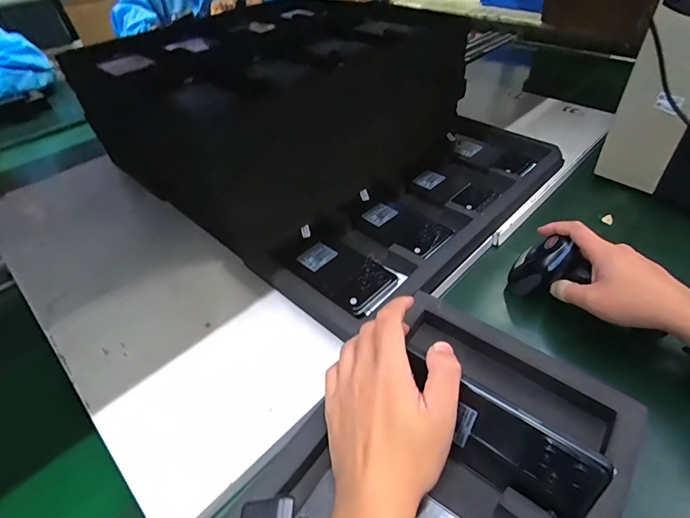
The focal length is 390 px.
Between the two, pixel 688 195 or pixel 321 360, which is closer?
pixel 321 360

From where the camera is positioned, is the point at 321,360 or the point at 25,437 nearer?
the point at 321,360

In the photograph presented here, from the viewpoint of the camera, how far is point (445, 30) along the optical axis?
1.975ft

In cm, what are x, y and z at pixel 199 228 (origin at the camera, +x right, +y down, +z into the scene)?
(-20.7, -4.4, 59.8)

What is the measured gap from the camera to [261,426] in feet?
1.213

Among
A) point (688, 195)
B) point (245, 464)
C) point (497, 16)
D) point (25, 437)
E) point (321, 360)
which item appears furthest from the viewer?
point (497, 16)

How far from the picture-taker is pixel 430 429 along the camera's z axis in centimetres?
26.2

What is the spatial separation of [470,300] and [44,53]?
4.074 feet

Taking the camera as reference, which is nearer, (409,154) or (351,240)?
(351,240)

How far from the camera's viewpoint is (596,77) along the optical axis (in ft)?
2.688

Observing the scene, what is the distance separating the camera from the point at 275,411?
37.7 cm

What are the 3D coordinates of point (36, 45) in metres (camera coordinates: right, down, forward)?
(-0.787, -0.552, 1.108)

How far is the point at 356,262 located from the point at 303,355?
0.453 feet

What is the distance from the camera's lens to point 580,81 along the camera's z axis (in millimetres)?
865

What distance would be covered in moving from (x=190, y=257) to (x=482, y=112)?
2.268ft

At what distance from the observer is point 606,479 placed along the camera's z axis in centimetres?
22.9

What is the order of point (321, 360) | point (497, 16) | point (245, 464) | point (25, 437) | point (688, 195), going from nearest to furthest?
point (245, 464) → point (321, 360) → point (688, 195) → point (25, 437) → point (497, 16)

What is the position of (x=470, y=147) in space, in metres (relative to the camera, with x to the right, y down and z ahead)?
(0.213, -0.188, 0.645)

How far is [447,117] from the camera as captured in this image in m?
0.671

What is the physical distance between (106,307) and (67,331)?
4.4 centimetres

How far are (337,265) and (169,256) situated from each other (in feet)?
0.794

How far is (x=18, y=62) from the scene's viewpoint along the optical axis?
1073 millimetres

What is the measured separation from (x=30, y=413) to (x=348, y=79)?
0.715 metres
